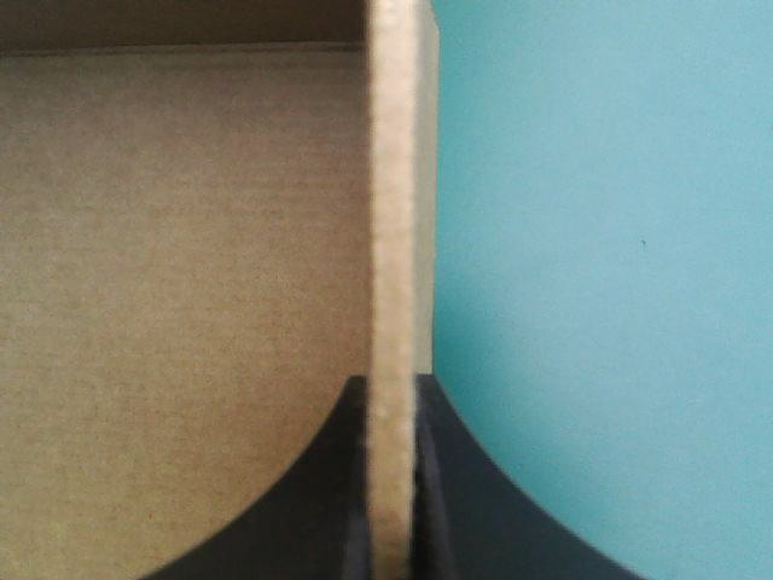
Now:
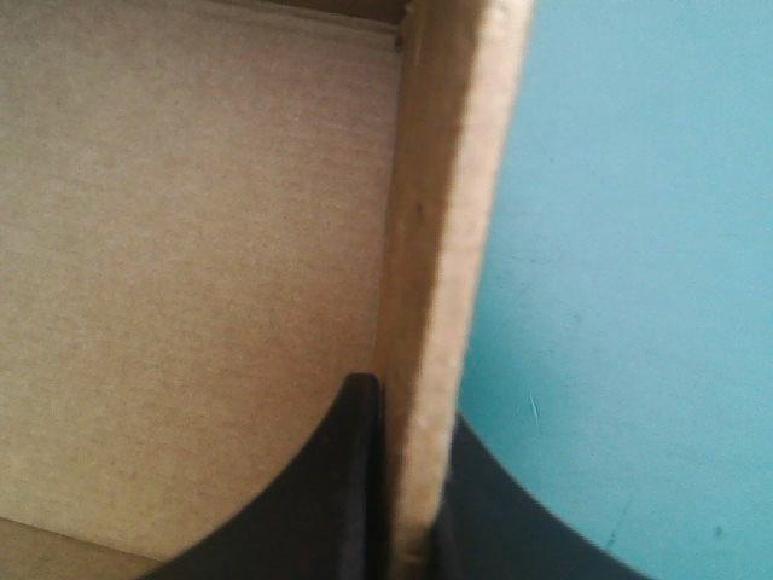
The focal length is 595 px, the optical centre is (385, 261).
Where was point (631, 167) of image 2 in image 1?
[519, 308]
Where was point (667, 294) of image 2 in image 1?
[545, 407]
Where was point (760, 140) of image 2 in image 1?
[614, 290]
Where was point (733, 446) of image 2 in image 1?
[596, 535]
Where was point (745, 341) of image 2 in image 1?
[605, 447]
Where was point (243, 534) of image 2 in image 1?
on the gripper
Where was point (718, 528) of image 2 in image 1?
out of view
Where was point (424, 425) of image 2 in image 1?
moved
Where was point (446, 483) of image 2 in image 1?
on the gripper
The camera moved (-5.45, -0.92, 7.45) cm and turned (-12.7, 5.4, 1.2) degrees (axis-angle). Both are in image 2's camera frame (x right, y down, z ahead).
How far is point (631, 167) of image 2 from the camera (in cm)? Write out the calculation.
Same point in image 1: (519, 308)
Lens distortion: small
Without the rotation = (519, 308) rotated by (12.7, -5.4, -1.2) degrees = (461, 173)
Disparity in x = 461 - 631 = -170 px
Pixels from centre = 461 - 385 = 76 px
Depth = (focal length * move right - pixels from centre * move ahead) / disparity = (595 * (-5.45) - 76 * 7.45) / (-170) = (-3242.75 - 566.2) / (-170) = -3808.95 / (-170) = 22.4 cm
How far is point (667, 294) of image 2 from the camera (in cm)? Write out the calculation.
Same point in image 1: (545, 407)
Lens distortion: small
Without the rotation = (545, 407) rotated by (12.7, -5.4, -1.2) degrees = (484, 268)
Disparity in x = 484 - 667 = -183 px
Pixels from centre = 484 - 385 = 99 px
Depth = (focal length * move right - pixels from centre * move ahead) / disparity = (595 * (-5.45) - 99 * 7.45) / (-183) = (-3242.75 - 737.55) / (-183) = -3980.3 / (-183) = 21.8 cm
